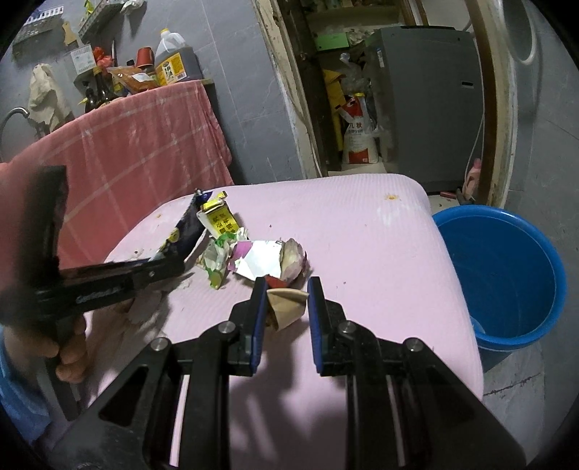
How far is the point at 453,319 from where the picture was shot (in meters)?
0.096

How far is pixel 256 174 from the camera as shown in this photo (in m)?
0.753

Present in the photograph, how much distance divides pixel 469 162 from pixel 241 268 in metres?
1.171

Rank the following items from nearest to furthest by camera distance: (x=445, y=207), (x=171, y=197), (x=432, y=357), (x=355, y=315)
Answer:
(x=432, y=357) < (x=355, y=315) < (x=171, y=197) < (x=445, y=207)

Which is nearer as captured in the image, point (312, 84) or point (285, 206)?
point (285, 206)

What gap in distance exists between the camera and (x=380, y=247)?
162 millimetres

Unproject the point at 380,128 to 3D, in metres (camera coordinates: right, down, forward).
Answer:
(0.590, -0.628, 1.185)

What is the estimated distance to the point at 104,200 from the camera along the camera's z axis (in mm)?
296

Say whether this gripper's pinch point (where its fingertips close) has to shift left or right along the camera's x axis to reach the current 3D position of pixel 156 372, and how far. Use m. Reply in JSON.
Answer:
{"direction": "left", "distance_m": 0.041}

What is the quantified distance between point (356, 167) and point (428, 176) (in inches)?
23.22

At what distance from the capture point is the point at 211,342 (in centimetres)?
6.7

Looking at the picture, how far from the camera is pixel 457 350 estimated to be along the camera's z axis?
0.263ft

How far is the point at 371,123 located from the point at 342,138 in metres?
0.241

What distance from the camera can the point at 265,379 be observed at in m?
0.103

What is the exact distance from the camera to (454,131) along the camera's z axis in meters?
0.725

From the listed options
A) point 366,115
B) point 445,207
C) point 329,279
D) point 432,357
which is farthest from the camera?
point 366,115

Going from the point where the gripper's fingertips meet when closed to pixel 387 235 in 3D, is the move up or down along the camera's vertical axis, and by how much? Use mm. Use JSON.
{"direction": "up", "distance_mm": 32}

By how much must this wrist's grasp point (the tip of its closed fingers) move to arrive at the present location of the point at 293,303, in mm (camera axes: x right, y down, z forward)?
(3, 3, -15)

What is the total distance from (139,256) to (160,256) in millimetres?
116

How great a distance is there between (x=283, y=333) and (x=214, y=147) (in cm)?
57.8

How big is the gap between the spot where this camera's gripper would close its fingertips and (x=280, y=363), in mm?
44

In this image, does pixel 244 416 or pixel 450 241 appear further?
pixel 450 241

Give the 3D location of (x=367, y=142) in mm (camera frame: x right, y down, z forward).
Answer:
(572, -602, 1382)

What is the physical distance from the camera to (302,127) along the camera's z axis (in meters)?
0.620

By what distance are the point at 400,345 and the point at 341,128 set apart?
1577 millimetres

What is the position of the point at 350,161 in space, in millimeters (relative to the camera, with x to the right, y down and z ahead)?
(467, -488, 1485)
